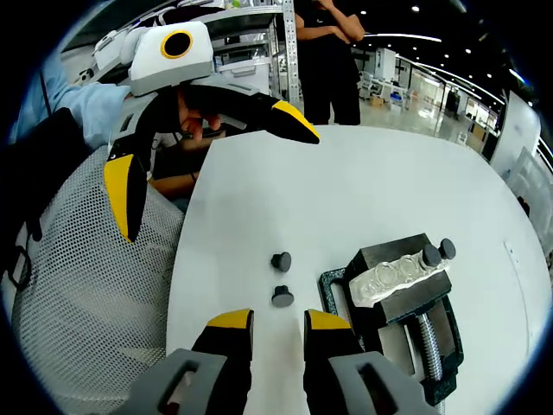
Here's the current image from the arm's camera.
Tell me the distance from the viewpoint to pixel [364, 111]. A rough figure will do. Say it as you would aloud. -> one hundred four inches
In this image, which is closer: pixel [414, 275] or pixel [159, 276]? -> pixel [414, 275]
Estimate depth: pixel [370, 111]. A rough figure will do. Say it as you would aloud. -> one hundred eight inches
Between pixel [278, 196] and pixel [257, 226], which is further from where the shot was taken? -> pixel [278, 196]
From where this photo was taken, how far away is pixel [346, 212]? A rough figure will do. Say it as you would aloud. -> eight inches
